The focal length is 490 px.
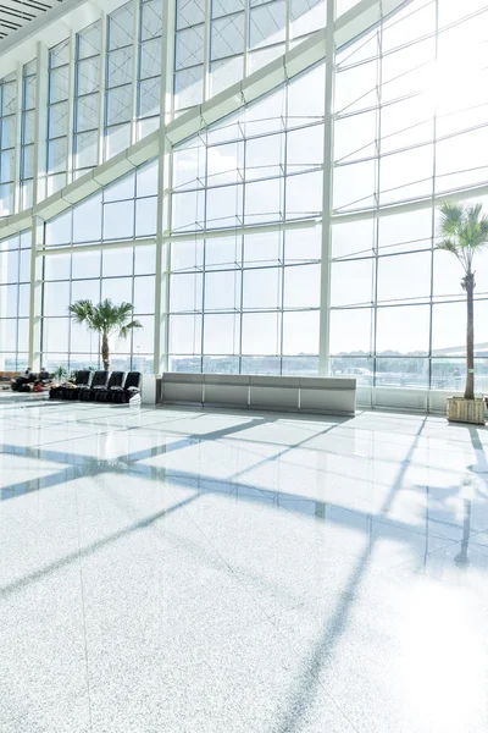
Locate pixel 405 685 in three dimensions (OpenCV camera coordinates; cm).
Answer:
(65, 128, 196)

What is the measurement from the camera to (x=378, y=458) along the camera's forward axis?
6.98 m

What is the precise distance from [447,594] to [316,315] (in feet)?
43.7

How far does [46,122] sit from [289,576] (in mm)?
24384

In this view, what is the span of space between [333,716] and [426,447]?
6748mm

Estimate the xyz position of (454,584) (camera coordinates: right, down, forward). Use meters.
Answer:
(1.25, 1.29, 2.91)

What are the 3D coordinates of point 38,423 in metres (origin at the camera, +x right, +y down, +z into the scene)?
(-4.45, 1.23, 10.59)

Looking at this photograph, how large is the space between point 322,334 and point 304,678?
525 inches

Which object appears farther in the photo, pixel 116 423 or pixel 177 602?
pixel 116 423

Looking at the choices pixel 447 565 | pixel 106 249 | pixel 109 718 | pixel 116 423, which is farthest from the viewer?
pixel 106 249

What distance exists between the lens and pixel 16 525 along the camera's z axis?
12.9 ft

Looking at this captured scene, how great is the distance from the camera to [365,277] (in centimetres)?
1520

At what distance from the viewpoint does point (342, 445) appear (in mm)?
8156

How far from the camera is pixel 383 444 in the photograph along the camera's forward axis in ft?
27.4

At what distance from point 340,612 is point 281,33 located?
1915 cm

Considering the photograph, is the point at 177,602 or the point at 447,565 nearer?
the point at 177,602

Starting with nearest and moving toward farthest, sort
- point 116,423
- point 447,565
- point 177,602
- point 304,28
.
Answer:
point 177,602 → point 447,565 → point 116,423 → point 304,28

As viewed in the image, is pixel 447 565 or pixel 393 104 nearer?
pixel 447 565

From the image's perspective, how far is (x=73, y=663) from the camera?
6.87 feet

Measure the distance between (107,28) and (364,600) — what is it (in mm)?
23997

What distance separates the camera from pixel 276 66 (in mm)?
16031

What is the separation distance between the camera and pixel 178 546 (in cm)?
349

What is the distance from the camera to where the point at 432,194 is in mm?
14000
